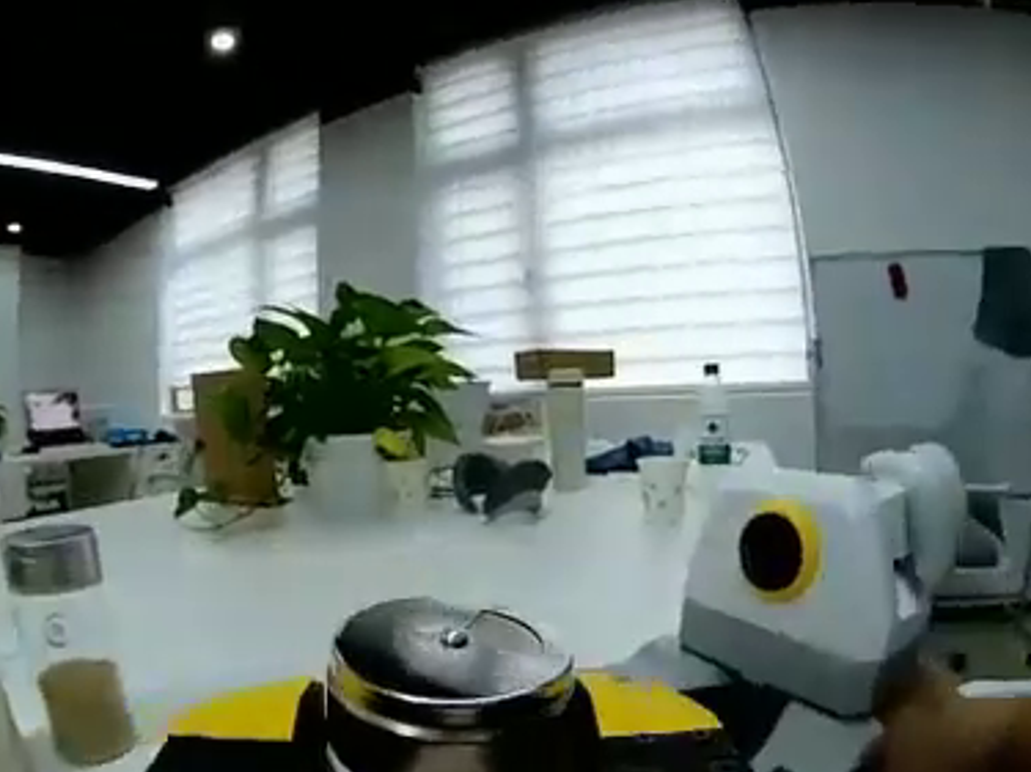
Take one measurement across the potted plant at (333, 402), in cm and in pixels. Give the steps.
Actual size ≈ 33.5 cm
Endpoints: (280, 463), (421, 302)
Apparent size = √((421 − 280)² + (463 − 302)²) = 214 px
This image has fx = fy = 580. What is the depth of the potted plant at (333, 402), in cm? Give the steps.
Depth = focal length × actual size ÷ apparent size = 580 × 33.5 ÷ 214 = 90.8 cm
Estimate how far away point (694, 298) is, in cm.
211.1
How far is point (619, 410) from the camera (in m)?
2.262
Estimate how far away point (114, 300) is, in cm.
426.6
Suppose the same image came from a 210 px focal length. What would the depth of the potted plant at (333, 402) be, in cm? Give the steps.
Depth = focal length × actual size ÷ apparent size = 210 × 33.5 ÷ 214 = 32.9 cm
